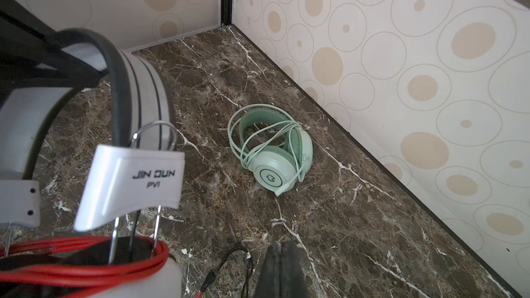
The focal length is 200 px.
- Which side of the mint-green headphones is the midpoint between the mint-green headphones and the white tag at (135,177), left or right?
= left
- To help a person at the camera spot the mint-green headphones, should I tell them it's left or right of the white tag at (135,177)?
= right
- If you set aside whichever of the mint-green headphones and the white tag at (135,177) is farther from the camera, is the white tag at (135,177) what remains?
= yes
